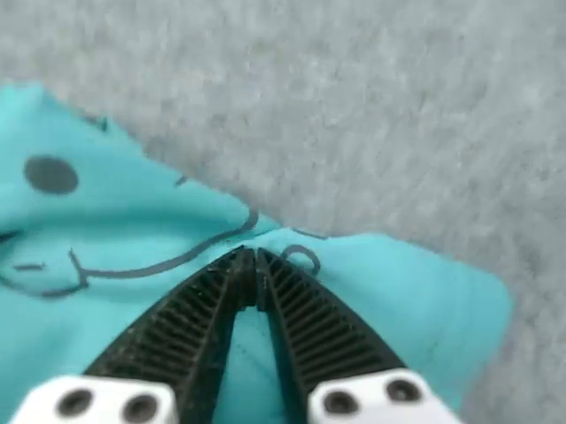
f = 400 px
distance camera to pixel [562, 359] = 148 millimetres
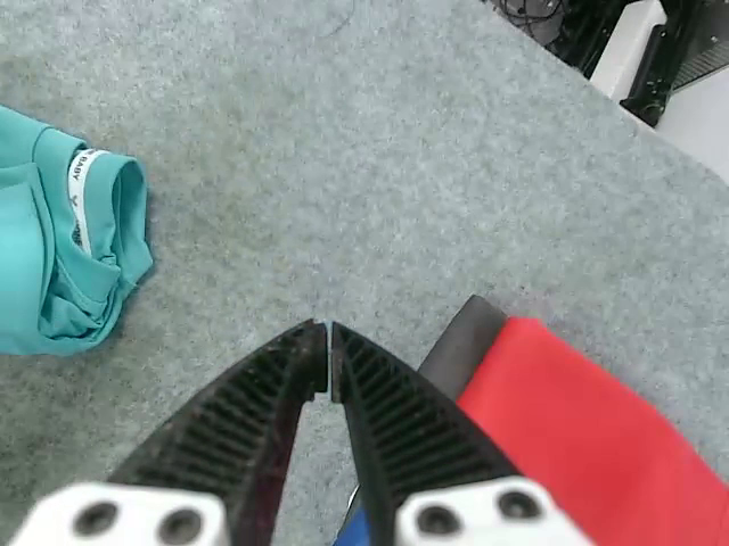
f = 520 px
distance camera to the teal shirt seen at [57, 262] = 255 millimetres
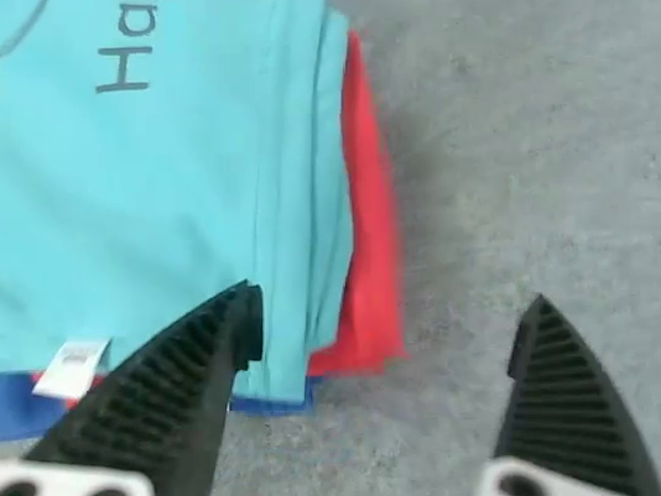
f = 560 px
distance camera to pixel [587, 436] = 93 millimetres
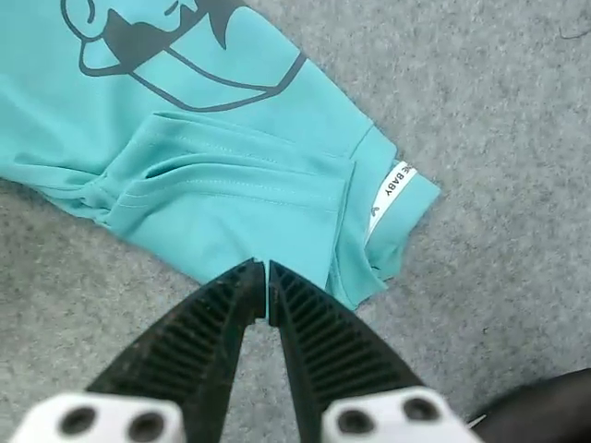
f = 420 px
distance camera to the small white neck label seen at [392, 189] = 229 millimetres
